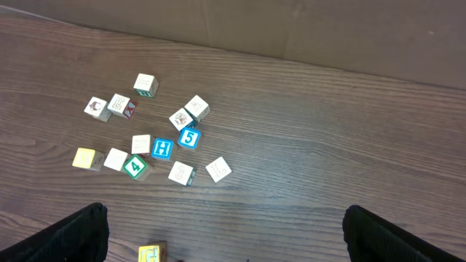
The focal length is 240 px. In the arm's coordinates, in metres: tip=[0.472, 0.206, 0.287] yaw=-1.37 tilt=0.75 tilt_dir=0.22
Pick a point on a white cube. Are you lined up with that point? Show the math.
White cube: at (219, 170)
Going straight down, the gripper lands at: (235, 210)
Gap right in the image: about -0.024 m
Gap up in the image: about 0.058 m
Image right, in the arm's axes = (cos(yaw), sin(yaw)) = (cos(-1.37), sin(-1.37)) = (0.199, -0.980)
Image up, in the arm's axes = (-sin(yaw), cos(yaw)) = (0.980, 0.199)
Move = gap right * image right + gap up * image up = -0.024 * (0.199, -0.980) + 0.058 * (0.980, 0.199) = (0.052, 0.035) m
Target = tip + move = (0.472, 0.206) + (0.052, 0.035) = (0.524, 0.241) m
Distance to move = sqrt(0.052^2 + 0.035^2) = 0.063 m
Lined up (within 0.02 m)? 0.063 >= 0.02, so no
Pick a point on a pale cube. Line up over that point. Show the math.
Pale cube: at (183, 172)
Going straight down, the gripper lands at: (235, 210)
Gap right in the image: about -0.079 m
Gap up in the image: about 0.056 m
Image right, in the arm's axes = (cos(yaw), sin(yaw)) = (cos(-1.37), sin(-1.37)) = (0.199, -0.980)
Image up, in the arm's axes = (-sin(yaw), cos(yaw)) = (0.980, 0.199)
Move = gap right * image right + gap up * image up = -0.079 * (0.199, -0.980) + 0.056 * (0.980, 0.199) = (0.039, 0.089) m
Target = tip + move = (0.472, 0.206) + (0.039, 0.089) = (0.511, 0.295) m
Distance to move = sqrt(0.039^2 + 0.089^2) = 0.097 m
Already lined up (within 0.02 m)? 0.097 >= 0.02, so no
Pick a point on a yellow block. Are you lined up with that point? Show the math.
Yellow block: at (84, 153)
Going straight down, the gripper lands at: (235, 210)
Gap right in the image: about -0.244 m
Gap up in the image: about 0.083 m
Image right, in the arm's axes = (cos(yaw), sin(yaw)) = (cos(-1.37), sin(-1.37)) = (0.199, -0.980)
Image up, in the arm's axes = (-sin(yaw), cos(yaw)) = (0.980, 0.199)
Move = gap right * image right + gap up * image up = -0.244 * (0.199, -0.980) + 0.083 * (0.980, 0.199) = (0.033, 0.256) m
Target = tip + move = (0.472, 0.206) + (0.033, 0.256) = (0.505, 0.462) m
Distance to move = sqrt(0.033^2 + 0.256^2) = 0.258 m
Lined up (within 0.02 m)? 0.258 >= 0.02, so no
